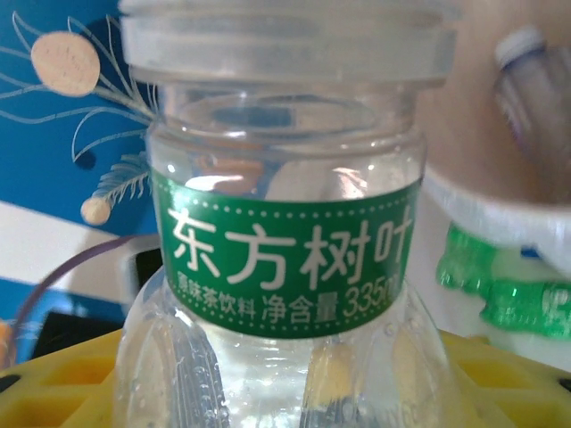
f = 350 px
How far would I have to move to get from the spot at pixel (527, 251) to the spot at pixel (510, 23) in a straight line in centimeters? No need to be exact. Say it as you would aloud.
twenty-five centimetres
Give me the range from the camera to the spot at pixel (527, 251). I need it in centimeters. No need to be exact. Say it as you would aloud.
thirty-nine centimetres
Depth estimate for the spot at pixel (67, 124), please. I need it in centimeters. No need to be exact. Say it as you would aloud.
sixty centimetres
As seen in the photo, which lies farther from the camera: the spot at pixel (542, 316) or the spot at pixel (510, 23)?
the spot at pixel (542, 316)
Looking at this photo, what's the depth of the spot at pixel (438, 252) in centimeters? No need to be exact. Say it as you would aloud.
fifty-two centimetres
Is the spot at pixel (21, 60) more distant from the camera than 30 centimetres? Reply YES or NO.
YES
Is the separation between the spot at pixel (93, 188) and the camera under 30 centimetres? Reply YES or NO.
NO
